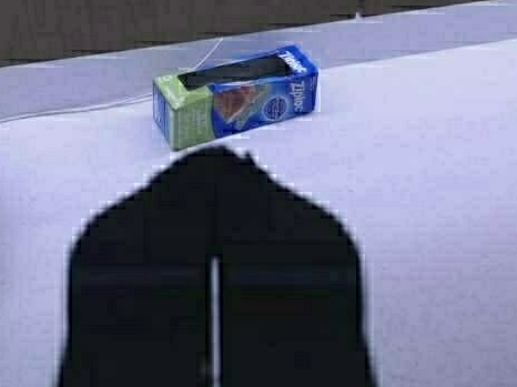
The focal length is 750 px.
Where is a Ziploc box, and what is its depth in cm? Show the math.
Location: (190, 98)
Opposite edges: (228, 63), (244, 130)
Span in pixels = √((244 - 228)² + (130 - 63)²) = 69 px
Real span ≈ 7.3 cm
Depth = focal length × real span / span in pixels = 750 × 7.3 / 69 = 79.3 cm
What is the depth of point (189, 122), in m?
0.753
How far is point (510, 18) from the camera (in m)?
0.933
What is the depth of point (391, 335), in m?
0.633
